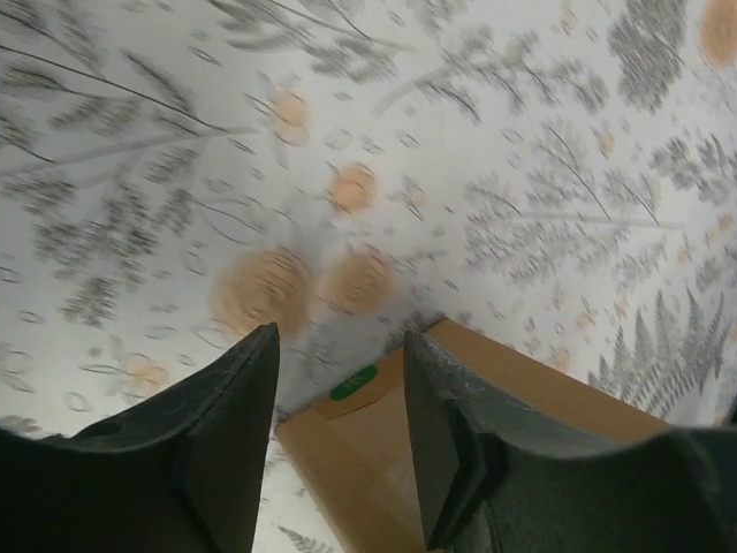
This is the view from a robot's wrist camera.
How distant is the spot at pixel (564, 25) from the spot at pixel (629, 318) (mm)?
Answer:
172
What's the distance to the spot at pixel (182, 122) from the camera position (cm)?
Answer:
16
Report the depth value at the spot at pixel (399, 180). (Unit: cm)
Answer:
21
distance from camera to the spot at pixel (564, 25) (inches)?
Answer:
9
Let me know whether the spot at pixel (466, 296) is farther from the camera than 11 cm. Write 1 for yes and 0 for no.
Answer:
1
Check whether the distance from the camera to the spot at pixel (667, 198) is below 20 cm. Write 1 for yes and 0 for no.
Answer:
0
